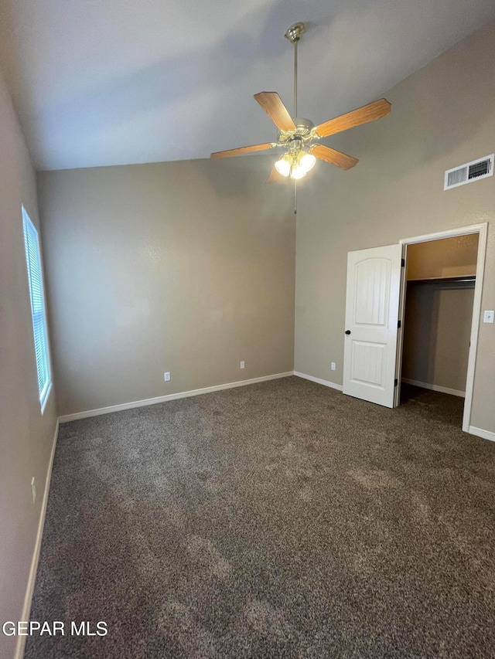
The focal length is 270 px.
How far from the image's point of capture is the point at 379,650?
1.11m

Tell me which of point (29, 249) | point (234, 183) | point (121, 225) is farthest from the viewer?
point (234, 183)

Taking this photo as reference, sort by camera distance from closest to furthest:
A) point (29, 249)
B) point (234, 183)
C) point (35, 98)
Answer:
point (35, 98), point (29, 249), point (234, 183)

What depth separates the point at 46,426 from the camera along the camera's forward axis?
238 centimetres

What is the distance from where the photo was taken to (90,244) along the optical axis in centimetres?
324

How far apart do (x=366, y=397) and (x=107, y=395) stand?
342 cm

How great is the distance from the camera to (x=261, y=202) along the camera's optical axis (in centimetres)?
432

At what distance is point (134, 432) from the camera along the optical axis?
302 centimetres

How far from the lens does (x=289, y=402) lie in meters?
3.74

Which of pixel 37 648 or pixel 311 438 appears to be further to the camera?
pixel 311 438

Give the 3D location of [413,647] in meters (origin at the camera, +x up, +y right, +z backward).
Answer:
(-1.30, 0.68, -1.12)

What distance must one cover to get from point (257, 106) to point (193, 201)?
1425 mm

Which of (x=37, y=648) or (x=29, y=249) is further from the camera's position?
(x=29, y=249)

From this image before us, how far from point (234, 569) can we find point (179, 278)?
3186 millimetres

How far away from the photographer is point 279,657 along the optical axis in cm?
110

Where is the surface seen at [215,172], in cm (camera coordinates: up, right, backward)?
(223, -46, -390)

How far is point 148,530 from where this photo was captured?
173 centimetres

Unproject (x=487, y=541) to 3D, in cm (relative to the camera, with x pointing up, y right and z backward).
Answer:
(-124, 140, -160)

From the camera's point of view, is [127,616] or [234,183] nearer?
[127,616]

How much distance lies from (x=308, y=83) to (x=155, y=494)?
386 centimetres

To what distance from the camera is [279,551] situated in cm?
157

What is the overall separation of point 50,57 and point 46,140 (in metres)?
0.99

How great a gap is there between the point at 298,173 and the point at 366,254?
72.6 inches
